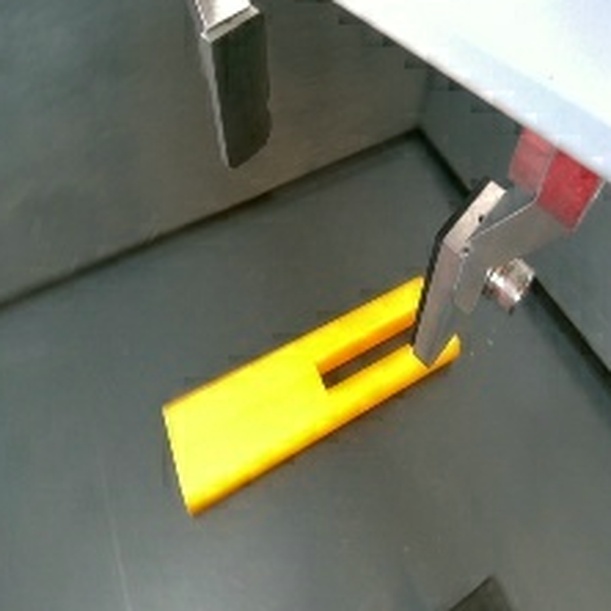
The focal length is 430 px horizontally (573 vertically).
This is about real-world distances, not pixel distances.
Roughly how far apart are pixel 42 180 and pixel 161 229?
0.216 feet

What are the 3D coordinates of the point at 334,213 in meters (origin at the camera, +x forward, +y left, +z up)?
(0.287, -0.019, 0.046)

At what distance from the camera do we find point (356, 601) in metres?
0.18

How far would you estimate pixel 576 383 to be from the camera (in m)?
0.23

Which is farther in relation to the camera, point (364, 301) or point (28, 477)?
point (364, 301)

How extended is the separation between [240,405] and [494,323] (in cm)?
15.1

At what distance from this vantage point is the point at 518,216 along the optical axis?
3.88 inches

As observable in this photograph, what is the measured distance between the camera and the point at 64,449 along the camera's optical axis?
0.693ft

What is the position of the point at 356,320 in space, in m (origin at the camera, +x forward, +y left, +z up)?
(0.231, -0.027, -0.006)

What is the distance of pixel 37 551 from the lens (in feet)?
0.62

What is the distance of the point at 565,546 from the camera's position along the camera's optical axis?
7.70 inches

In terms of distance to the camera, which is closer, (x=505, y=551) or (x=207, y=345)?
(x=505, y=551)

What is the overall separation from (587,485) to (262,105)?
8.01 inches

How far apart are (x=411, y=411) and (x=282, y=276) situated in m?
0.10

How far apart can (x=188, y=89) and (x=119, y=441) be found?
0.16 metres

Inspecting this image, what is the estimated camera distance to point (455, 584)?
0.615 feet

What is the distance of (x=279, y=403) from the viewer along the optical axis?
0.21m

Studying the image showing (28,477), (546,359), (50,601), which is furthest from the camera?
(546,359)

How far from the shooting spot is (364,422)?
22.1 centimetres

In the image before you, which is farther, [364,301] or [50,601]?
[364,301]

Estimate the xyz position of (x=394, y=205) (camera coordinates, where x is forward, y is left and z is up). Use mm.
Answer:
(292, -61, 51)

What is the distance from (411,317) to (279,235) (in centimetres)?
9.4

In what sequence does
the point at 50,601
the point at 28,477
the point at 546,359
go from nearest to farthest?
1. the point at 50,601
2. the point at 28,477
3. the point at 546,359
